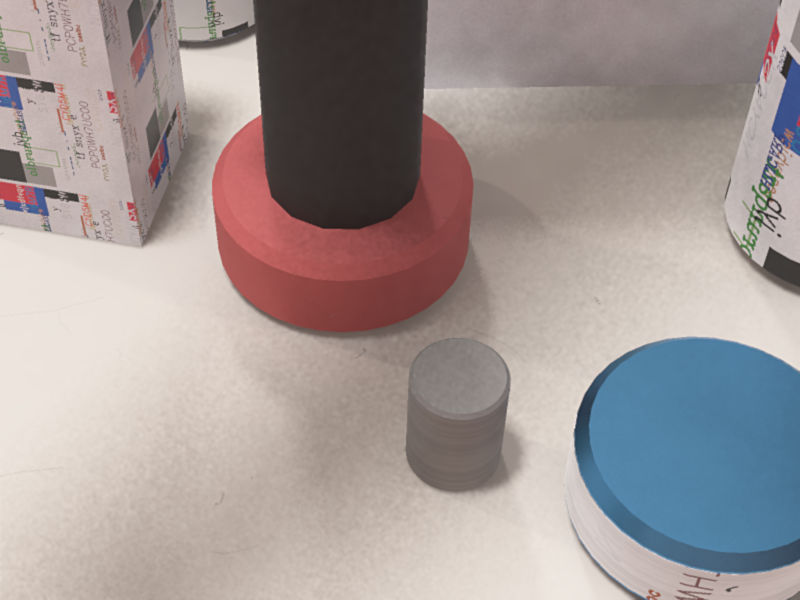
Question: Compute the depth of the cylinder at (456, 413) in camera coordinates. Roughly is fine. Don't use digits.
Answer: forty-two centimetres

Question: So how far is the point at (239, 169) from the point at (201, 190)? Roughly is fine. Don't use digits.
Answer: five centimetres

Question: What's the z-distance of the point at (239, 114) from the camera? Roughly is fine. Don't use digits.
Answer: fifty-six centimetres

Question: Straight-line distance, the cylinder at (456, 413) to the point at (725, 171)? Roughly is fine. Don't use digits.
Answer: nineteen centimetres

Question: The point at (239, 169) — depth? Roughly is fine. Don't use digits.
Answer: forty-nine centimetres

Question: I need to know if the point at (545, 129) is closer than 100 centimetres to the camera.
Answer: yes

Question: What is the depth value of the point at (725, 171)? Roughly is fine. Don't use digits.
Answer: fifty-five centimetres

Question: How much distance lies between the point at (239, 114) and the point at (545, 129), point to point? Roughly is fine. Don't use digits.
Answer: twelve centimetres

